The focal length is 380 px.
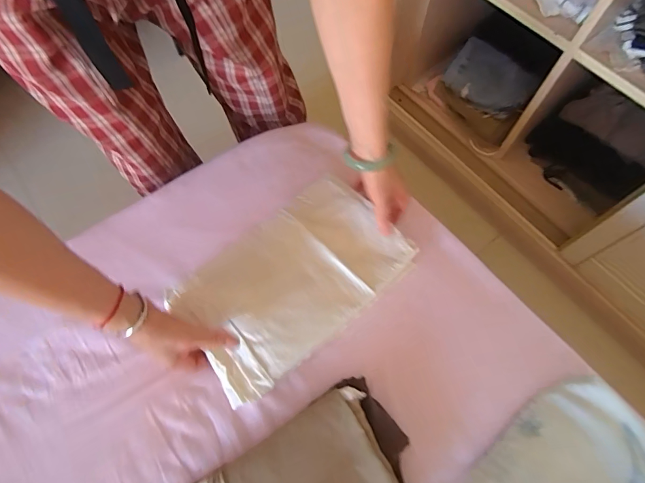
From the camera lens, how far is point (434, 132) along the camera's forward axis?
1.105 metres

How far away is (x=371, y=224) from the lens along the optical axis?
0.562 metres

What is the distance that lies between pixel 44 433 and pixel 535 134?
3.957 ft

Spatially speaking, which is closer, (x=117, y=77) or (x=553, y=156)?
(x=117, y=77)

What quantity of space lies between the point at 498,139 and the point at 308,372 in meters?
0.845

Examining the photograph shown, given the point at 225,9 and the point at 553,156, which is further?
the point at 553,156

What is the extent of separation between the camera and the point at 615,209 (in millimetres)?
792

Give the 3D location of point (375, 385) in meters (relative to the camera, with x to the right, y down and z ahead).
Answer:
(0.068, 0.184, 0.484)

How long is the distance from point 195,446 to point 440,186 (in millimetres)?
1028

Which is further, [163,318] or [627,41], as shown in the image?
[627,41]

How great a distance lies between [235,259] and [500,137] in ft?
2.700

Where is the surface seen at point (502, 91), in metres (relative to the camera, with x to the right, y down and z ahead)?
(0.482, -0.402, 1.015)

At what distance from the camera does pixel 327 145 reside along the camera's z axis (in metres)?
0.643

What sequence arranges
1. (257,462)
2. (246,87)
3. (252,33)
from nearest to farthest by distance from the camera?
(257,462) < (252,33) < (246,87)

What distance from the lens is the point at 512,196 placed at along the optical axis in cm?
101.9

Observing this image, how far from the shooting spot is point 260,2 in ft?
1.840

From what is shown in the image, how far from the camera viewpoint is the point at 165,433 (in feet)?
1.497

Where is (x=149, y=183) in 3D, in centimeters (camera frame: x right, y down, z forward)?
(-30.2, -10.2, 66.4)

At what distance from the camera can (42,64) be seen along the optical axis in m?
0.454

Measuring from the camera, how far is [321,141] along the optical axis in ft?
2.118

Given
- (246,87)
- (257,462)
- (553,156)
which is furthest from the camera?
(553,156)

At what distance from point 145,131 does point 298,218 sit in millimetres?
269

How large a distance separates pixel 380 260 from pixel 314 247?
0.094 metres
